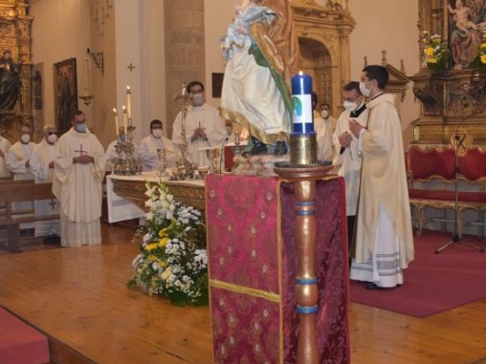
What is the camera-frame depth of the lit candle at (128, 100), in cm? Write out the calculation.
Edges: (128, 85), (128, 119)
Physical span across the view ≈ 38.2 cm
Span in pixels = 119 - 85 = 34 px
Focal length ≈ 680 px
Distance = focal length * physical span / span in pixels = 680 * 38.2 / 34 = 764.0 cm
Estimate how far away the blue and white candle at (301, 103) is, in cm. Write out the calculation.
Edges: (301, 72), (302, 134)
Physical span across the view ≈ 28.5 cm
Span in pixels = sqrt((302 - 301)^2 + (134 - 72)^2) = 62 px
Distance = focal length * physical span / span in pixels = 680 * 28.5 / 62 = 312.6 cm
